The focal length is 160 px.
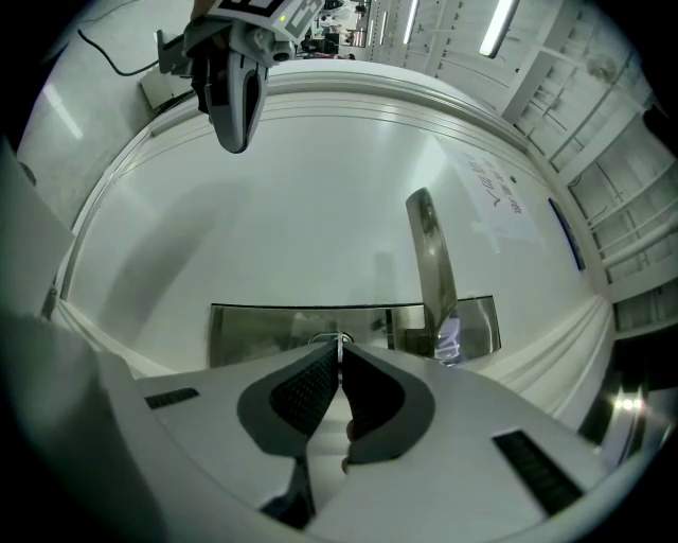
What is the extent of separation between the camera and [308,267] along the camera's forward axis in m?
0.168

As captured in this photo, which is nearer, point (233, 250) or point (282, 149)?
point (233, 250)

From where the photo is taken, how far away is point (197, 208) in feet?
0.621

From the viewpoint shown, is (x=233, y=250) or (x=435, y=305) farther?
(x=233, y=250)

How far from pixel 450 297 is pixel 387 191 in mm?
179

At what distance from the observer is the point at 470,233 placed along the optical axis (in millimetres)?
202

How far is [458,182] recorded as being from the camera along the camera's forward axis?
0.244 meters

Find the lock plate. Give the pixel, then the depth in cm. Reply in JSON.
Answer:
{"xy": [265, 329], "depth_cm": 13.6}

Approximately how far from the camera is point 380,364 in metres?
0.072

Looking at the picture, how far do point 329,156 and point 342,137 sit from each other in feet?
0.252

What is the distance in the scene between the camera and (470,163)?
0.282 meters

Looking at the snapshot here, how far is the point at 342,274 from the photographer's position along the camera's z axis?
0.168 meters

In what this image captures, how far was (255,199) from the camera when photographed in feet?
0.647

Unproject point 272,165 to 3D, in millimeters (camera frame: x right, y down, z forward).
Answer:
(-112, -165, 224)

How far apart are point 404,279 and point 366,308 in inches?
2.14

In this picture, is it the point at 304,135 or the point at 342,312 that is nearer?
the point at 342,312

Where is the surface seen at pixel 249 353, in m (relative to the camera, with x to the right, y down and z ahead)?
(-0.086, 0.081, 0.127)

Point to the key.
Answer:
(341, 340)

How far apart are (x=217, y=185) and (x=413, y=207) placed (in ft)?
0.948
